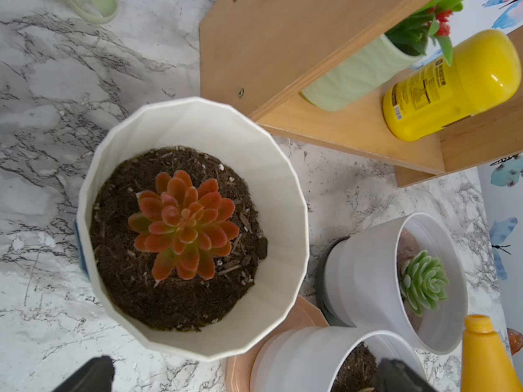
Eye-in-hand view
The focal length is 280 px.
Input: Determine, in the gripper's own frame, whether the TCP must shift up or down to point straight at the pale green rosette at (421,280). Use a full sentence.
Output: In gripper coordinates, pointing straight at the pale green rosette at (421,280) requires the gripper to move down.
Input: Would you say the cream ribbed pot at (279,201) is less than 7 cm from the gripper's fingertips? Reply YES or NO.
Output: NO
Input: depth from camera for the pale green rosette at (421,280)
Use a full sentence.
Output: The camera sees the pale green rosette at (421,280) at a depth of 28.1 cm.
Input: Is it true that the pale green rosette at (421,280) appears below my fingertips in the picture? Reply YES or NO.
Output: NO.
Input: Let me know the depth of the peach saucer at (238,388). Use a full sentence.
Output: The image puts the peach saucer at (238,388) at a depth of 27.3 cm.
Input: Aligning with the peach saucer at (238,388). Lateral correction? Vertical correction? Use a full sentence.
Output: The planar move that aligns the end effector with the peach saucer at (238,388) is 0.6 cm left and 17.7 cm down.
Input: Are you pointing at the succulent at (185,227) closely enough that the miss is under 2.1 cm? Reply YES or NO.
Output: NO
